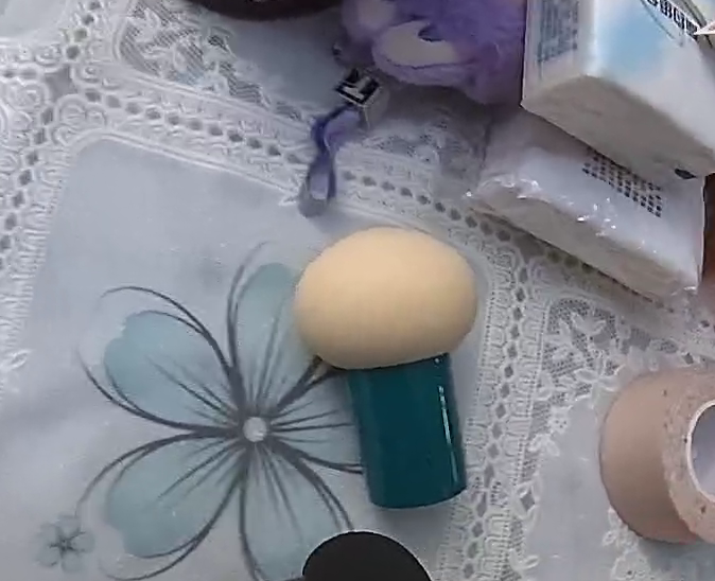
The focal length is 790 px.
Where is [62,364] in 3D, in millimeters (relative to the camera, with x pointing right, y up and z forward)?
(-64, -15, 163)

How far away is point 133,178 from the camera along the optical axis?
17.8 cm

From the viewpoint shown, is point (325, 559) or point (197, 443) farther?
point (197, 443)

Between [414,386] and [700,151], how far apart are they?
3.55 inches

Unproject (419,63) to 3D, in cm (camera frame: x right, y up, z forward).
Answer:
(1.5, 5.5, 18.4)

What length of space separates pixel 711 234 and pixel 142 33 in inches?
6.85

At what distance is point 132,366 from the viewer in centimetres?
16.8

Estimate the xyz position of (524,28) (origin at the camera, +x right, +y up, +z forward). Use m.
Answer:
(0.041, 0.065, 0.184)

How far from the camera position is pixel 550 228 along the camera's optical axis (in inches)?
7.65

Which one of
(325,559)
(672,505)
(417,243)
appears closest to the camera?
(325,559)

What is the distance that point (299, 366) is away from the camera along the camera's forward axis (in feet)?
0.598

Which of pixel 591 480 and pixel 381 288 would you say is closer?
pixel 381 288

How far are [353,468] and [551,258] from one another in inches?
3.22

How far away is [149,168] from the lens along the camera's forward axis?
0.180 m

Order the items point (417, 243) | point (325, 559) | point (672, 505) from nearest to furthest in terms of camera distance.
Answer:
point (325, 559)
point (417, 243)
point (672, 505)

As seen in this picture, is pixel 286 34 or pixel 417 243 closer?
pixel 417 243

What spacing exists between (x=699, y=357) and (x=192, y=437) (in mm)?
155

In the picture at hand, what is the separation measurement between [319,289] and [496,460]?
0.229 ft

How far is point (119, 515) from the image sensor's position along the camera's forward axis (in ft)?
0.524

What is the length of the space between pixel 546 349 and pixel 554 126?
0.194ft

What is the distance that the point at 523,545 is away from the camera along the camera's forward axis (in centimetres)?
19.4

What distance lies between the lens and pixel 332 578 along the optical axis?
140 mm

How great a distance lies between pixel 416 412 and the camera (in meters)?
0.163
